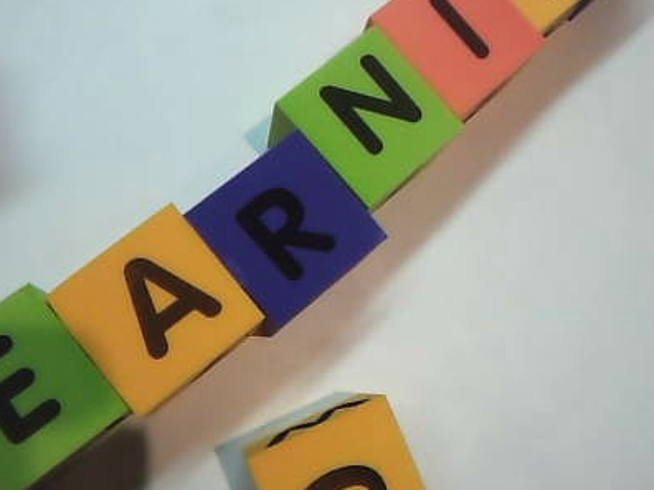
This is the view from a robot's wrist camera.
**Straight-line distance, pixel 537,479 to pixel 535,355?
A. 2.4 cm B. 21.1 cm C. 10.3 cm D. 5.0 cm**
D.

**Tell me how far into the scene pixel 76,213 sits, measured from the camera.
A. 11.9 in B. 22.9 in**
A.

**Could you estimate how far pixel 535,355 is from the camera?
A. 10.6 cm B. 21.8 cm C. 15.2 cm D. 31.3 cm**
D.

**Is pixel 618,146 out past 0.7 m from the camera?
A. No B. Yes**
A.

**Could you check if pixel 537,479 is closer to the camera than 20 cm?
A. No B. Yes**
A.

